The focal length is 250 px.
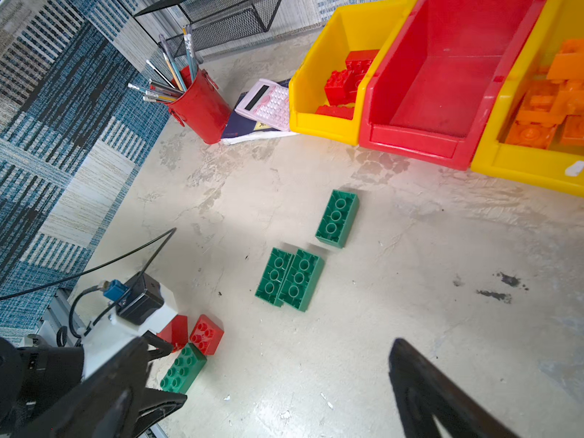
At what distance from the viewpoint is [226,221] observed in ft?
1.373

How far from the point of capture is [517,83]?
224 millimetres

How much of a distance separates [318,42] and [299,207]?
23.1 cm

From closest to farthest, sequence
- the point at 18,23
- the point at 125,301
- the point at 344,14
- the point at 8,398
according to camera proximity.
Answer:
1. the point at 8,398
2. the point at 125,301
3. the point at 344,14
4. the point at 18,23

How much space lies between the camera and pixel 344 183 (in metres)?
0.351

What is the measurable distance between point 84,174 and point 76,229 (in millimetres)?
134

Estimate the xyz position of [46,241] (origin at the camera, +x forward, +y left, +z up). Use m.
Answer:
(0.542, 0.597, -0.052)

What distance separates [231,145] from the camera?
496 mm

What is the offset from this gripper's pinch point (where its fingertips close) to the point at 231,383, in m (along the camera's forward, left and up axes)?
(0.212, 0.066, -0.145)

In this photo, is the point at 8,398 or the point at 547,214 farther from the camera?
the point at 547,214

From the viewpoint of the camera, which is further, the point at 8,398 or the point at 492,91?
the point at 492,91

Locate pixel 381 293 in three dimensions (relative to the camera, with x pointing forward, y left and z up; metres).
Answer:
(0.279, -0.096, -0.076)

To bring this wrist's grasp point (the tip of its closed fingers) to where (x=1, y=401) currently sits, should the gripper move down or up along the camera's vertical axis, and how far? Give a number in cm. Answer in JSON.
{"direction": "down", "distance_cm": 5.2}

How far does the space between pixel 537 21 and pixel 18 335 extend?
1014 mm

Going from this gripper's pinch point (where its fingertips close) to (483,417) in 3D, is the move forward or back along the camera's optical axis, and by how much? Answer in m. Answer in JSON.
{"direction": "back", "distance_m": 0.029}

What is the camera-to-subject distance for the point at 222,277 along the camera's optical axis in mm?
376

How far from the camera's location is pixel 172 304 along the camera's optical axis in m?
0.229

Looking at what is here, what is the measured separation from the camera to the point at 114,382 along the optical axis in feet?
0.230

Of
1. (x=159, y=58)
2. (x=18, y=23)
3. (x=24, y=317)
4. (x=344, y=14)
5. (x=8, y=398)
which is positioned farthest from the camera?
(x=159, y=58)

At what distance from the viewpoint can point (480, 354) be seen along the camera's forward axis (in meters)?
0.230

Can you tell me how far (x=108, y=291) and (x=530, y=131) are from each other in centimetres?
45.3

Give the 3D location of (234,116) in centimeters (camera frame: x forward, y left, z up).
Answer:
(50.0, 12.1, 19.9)

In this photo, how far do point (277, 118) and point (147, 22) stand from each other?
553 mm

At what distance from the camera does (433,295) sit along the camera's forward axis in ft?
0.854

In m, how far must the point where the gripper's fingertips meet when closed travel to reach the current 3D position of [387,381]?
0.207

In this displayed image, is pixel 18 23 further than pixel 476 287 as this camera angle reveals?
Yes

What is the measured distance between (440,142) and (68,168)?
2.480 ft
